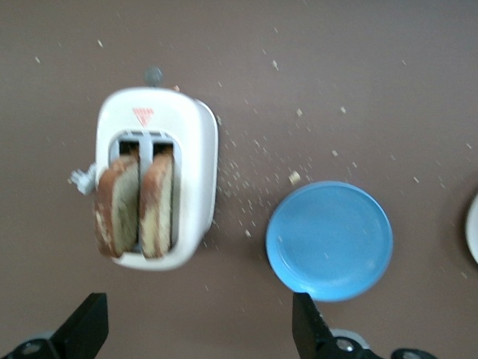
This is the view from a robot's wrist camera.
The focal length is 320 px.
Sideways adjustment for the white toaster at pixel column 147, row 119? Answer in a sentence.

The sideways correction needed to align the end effector with the white toaster at pixel column 147, row 119 is 7.5cm to the left.

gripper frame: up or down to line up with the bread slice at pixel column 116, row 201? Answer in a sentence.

To aim directly at the bread slice at pixel column 116, row 201, the end effector must shift, in its own frame, up.

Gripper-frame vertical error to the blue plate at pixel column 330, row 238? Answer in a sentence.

The up/down move of the end effector in its own frame that lines it up with the blue plate at pixel column 330, row 238 is 6.5cm down.

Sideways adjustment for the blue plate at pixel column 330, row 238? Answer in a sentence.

The sideways correction needed to align the end effector with the blue plate at pixel column 330, row 238 is 19.1cm to the right.

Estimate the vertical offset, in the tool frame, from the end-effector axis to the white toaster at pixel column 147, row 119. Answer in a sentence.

The up/down offset of the white toaster at pixel column 147, row 119 from the tool axis, in the tool frame, is 11.4cm up.

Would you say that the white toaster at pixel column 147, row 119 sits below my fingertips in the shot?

No.

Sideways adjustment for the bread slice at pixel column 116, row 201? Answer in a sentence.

The sideways correction needed to align the end effector with the bread slice at pixel column 116, row 201 is 9.7cm to the left.

